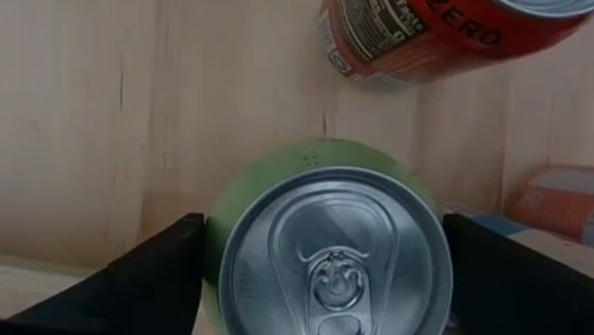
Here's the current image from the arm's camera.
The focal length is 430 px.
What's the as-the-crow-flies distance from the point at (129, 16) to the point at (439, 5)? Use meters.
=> about 0.154 meters
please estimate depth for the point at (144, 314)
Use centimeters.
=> about 6.8 centimeters
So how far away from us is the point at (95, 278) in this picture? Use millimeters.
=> about 70 millimeters
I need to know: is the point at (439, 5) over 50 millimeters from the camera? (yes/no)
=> yes
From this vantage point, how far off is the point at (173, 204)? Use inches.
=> about 8.3 inches
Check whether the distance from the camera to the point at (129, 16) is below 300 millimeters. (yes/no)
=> yes
